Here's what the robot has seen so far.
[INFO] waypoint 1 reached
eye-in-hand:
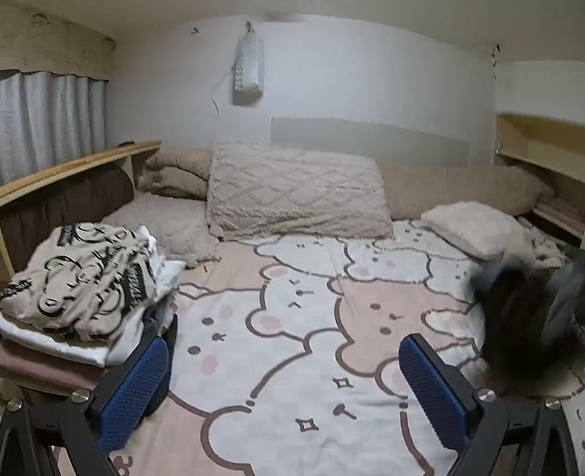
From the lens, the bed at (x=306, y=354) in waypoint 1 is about 18.0 inches away.
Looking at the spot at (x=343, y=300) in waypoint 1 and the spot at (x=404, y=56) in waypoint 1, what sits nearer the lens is the spot at (x=343, y=300) in waypoint 1.
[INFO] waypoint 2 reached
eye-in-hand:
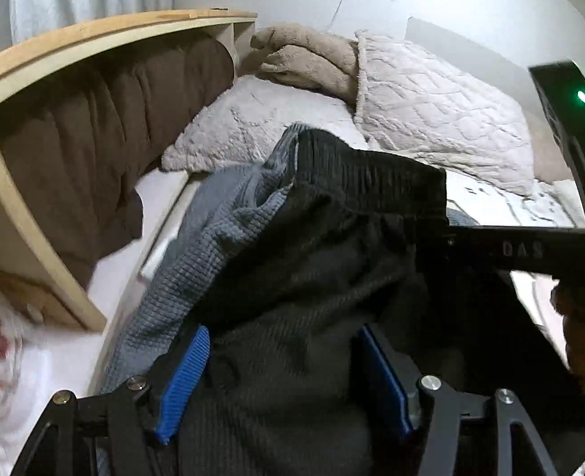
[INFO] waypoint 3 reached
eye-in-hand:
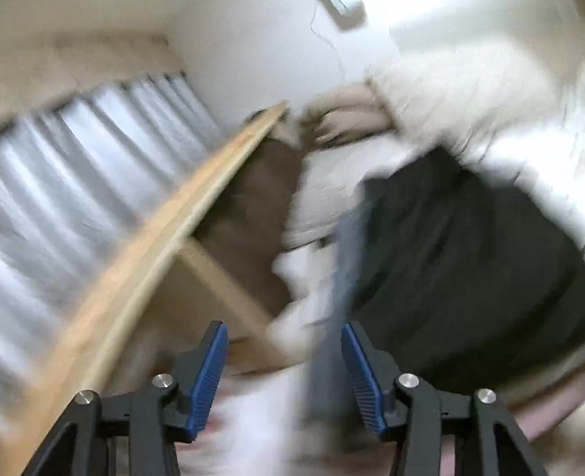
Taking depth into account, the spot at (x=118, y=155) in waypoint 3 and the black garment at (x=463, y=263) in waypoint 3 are 28.8 inches apart.
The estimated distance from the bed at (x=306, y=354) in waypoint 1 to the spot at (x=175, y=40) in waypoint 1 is 57.2 inches.
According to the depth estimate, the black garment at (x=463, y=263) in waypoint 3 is 7.5 inches from the camera.
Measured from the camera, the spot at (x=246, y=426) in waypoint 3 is 12.8 inches away.
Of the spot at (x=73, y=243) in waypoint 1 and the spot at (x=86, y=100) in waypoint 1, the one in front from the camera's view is the spot at (x=73, y=243) in waypoint 1.
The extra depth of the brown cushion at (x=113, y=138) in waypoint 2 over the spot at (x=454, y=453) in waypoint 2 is 8.6 inches.
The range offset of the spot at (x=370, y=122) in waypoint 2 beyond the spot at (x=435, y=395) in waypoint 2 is 22.4 inches.
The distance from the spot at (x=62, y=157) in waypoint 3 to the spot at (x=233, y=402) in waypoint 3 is 23.1 inches.
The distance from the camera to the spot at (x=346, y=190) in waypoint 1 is 39.2 inches.
